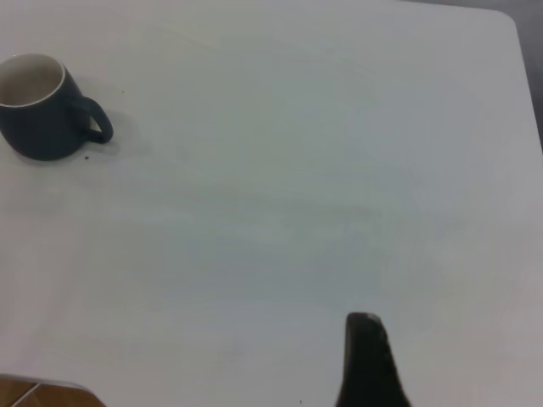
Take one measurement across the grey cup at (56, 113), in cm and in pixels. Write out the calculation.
Real span ≈ 10.3 cm
Edges: (56, 60), (56, 159)
Apparent span = 159 − 60 = 99 px
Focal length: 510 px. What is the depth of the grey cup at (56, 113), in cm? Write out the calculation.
Depth = focal length × real span ÷ apparent span = 510 × 10.3 ÷ 99 = 53.1 cm
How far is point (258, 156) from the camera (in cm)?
56.3
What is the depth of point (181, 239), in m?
0.510
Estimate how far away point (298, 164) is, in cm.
55.7
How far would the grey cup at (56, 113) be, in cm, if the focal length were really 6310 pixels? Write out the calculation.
Depth = focal length × real span ÷ apparent span = 6310 × 10.3 ÷ 99 = 656.5 cm
